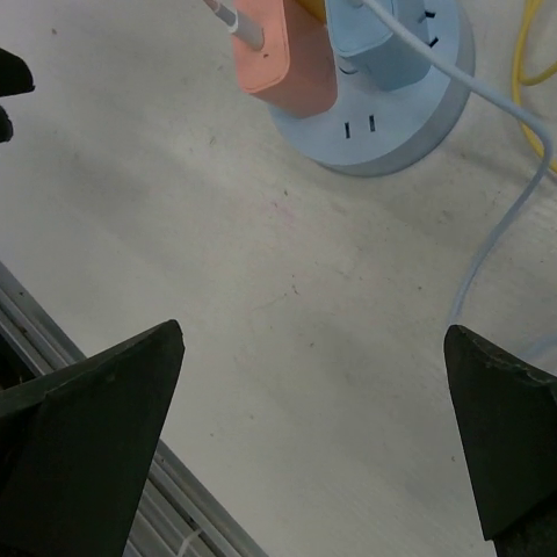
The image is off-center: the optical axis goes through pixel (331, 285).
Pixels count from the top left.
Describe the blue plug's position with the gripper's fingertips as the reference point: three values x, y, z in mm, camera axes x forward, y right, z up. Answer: (13, 18, 105)
